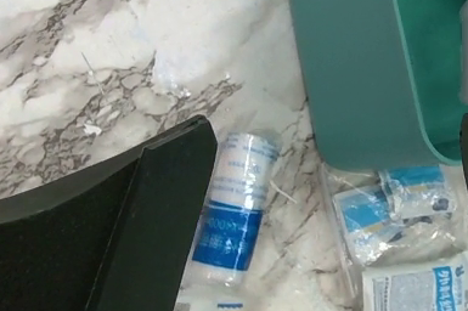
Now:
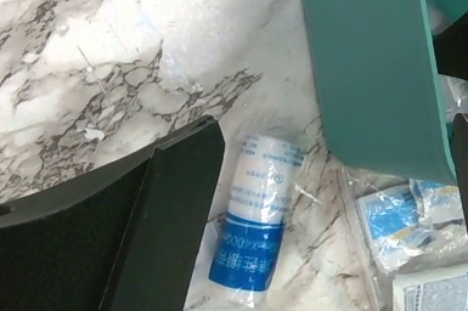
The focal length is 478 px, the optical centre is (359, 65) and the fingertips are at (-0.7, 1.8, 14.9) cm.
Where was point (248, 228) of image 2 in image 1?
[229, 212]
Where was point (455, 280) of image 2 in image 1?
[421, 274]
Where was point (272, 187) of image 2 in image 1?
[251, 176]
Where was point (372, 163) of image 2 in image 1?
[358, 157]
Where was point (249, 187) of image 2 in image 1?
[230, 176]
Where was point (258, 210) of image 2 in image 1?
[238, 196]
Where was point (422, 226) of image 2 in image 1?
[393, 221]
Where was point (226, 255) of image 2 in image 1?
[209, 237]
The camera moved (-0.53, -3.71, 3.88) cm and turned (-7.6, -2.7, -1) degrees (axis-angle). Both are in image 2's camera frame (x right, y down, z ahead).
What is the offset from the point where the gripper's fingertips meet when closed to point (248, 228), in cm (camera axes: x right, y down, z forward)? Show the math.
Match in image 1: (229, 212)
Lens distortion: small
With the camera's turn undone = (229, 212) rotated by (7.6, 2.7, 1) degrees = (255, 142)
Parallax in y = 142 - 228 = -86 px
Pixels from centre = 142 - 65 = 77 px
Depth = (focal length · move down - pixels from centre · move ahead) / parallax = (478 · (-3.71) - 77 · 3.88) / (-86) = (-1773.38 - 298.76) / (-86) = -2072.14 / (-86) = 24.1 cm
Right of the camera = (x - centre x) · depth / focal length = (248 - 359) · 24.1 / 478 = -5.6 cm
Down from the camera = (y - centre y) · depth / focal length = (228 - 65) · 24.1 / 478 = 8.2 cm
Offset = (right, down, depth) - fingertips = (-5.6, 8.2, 24.1) - (-0.7, 1.8, 14.9) = (-4.9, 6.4, 9.2) cm
Between the fingers? no
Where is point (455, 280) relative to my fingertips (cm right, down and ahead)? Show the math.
Match in image 1: (421, 274)
Lens distortion: small
With the camera's turn undone = (421, 274) rotated by (7.6, 2.7, 1) degrees = (438, 205)
Parallax in y = 205 - 280 = -75 px
Pixels from centre = 205 - 65 = 140 px
Depth = (focal length · move down - pixels from centre · move ahead) / parallax = (478 · (-3.71) - 140 · 3.88) / (-75) = (-1773.38 - 543.2) / (-75) = -2316.58 / (-75) = 30.9 cm
Right of the camera = (x - centre x) · depth / focal length = (455 - 359) · 30.9 / 478 = 6.2 cm
Down from the camera = (y - centre y) · depth / focal length = (280 - 65) · 30.9 / 478 = 13.9 cm
Offset = (right, down, depth) - fingertips = (6.2, 13.9, 30.9) - (-0.7, 1.8, 14.9) = (6.9, 12.1, 16.0) cm
Between the fingers? no
